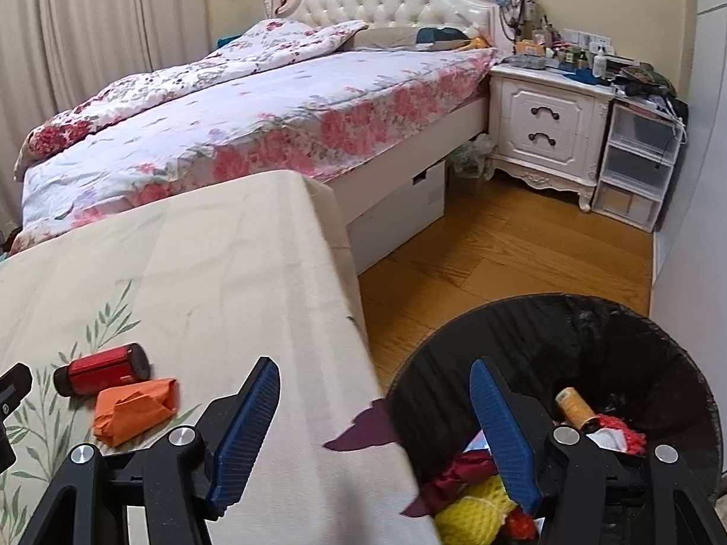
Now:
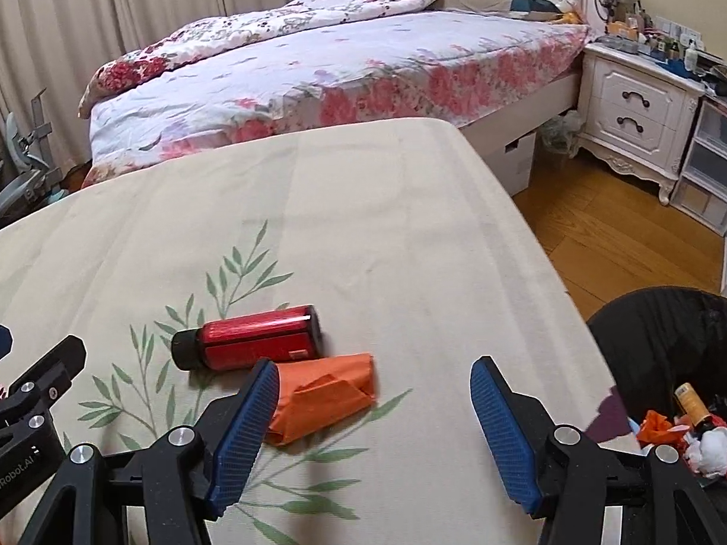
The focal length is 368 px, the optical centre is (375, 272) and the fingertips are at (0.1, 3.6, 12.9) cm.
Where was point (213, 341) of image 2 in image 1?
[73, 372]
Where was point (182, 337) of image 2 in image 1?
[59, 372]
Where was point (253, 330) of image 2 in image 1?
[97, 362]
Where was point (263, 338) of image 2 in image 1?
[103, 368]
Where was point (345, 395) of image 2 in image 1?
[150, 407]
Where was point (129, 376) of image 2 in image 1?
[33, 404]
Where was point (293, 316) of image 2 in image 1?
[121, 351]
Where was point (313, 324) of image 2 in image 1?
[136, 357]
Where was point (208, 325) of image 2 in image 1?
[73, 362]
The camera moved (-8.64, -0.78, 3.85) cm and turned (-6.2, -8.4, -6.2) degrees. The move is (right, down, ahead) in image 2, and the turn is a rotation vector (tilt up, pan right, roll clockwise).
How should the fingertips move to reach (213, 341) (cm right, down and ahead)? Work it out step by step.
Match in image 1: (73, 372)
Lens distortion: too large to triangulate
Estimated depth ≈ 14.7 cm
Right of the camera ≈ -7.1 cm
Down from the camera ≈ 3.0 cm
Offset = (right, down, depth) − fingertips = (-7.1, 3.0, 14.7) − (0.1, 3.6, 12.9) = (-7.2, -0.6, 1.8) cm
Between the fingers? no
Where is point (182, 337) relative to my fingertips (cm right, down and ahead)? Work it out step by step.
Match in image 1: (59, 372)
Lens distortion: too large to triangulate
Estimated depth ≈ 15.2 cm
Right of the camera ≈ -9.0 cm
Down from the camera ≈ 3.0 cm
Offset = (right, down, depth) − fingertips = (-9.0, 3.0, 15.2) − (0.1, 3.6, 12.9) = (-9.1, -0.6, 2.3) cm
Between the fingers? no
